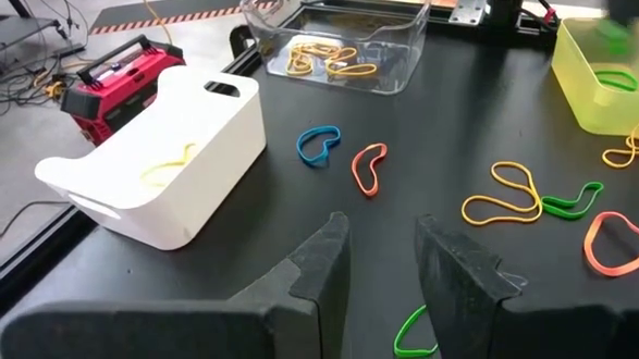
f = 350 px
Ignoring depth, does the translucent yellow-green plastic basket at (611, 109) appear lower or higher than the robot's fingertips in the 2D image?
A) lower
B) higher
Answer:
B
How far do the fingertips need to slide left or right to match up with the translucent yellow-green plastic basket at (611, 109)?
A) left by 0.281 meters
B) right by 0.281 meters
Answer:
B
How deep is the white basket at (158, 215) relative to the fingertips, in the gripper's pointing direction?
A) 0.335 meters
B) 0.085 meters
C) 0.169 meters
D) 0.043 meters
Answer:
C
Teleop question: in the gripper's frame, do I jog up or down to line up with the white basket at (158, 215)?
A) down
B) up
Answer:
A
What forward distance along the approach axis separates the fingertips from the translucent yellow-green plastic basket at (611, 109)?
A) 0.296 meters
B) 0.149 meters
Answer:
A
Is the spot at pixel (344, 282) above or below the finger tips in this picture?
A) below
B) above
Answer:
A
